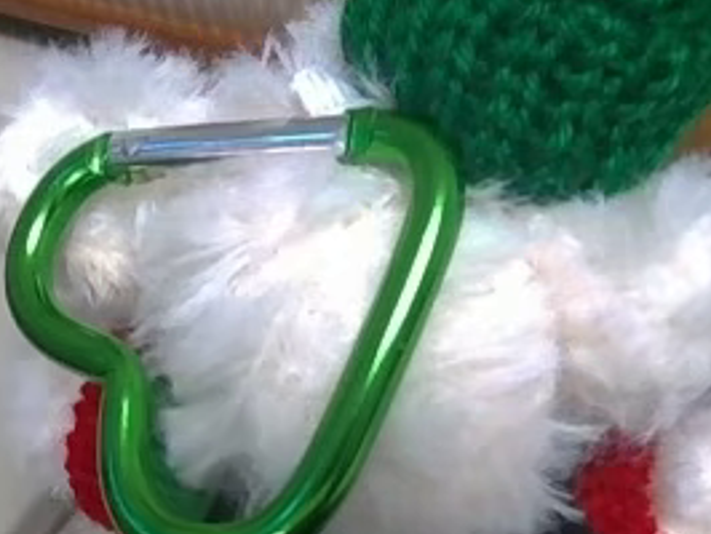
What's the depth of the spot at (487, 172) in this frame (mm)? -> 87 mm
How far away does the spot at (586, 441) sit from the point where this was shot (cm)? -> 9.0 cm
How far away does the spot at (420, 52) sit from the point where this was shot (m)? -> 0.086 m
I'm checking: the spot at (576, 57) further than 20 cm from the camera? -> no
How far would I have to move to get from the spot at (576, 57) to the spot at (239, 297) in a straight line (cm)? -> 3.1 cm
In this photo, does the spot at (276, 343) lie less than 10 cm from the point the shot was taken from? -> yes
